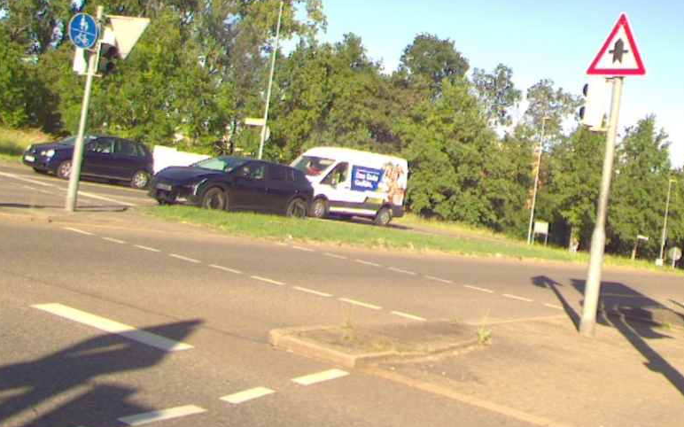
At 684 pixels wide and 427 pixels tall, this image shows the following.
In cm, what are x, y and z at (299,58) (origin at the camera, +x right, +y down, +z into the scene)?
(-351, -1280, 7476)

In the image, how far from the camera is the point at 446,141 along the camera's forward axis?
73.5 m

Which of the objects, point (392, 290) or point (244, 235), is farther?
point (244, 235)

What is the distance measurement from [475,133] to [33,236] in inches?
2579

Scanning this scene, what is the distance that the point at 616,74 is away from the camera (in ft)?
32.3

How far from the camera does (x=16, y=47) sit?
80604 mm

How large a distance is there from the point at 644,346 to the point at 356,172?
67.1 ft

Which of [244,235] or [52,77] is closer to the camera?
[244,235]

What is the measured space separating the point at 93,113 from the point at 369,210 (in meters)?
43.2

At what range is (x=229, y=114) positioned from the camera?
73523 millimetres

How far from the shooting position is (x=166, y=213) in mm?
18049

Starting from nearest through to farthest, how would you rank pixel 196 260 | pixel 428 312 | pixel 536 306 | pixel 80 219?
pixel 428 312, pixel 196 260, pixel 536 306, pixel 80 219

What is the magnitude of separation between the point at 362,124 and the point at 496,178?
12.6 metres

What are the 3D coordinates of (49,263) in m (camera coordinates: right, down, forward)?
(-2.98, 0.48, 9.47)

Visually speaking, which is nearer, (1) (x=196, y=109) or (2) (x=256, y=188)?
(2) (x=256, y=188)

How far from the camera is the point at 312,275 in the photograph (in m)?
12.0

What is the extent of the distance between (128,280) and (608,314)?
662cm

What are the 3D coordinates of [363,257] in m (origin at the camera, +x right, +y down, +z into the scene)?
(0.43, 0.77, 16.21)

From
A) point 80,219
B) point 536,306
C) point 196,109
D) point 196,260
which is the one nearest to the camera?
point 196,260

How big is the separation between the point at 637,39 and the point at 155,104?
62.6 metres

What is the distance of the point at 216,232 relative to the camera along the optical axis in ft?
54.4

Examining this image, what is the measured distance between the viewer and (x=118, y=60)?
16.3 metres

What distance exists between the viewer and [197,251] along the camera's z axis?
42.3ft
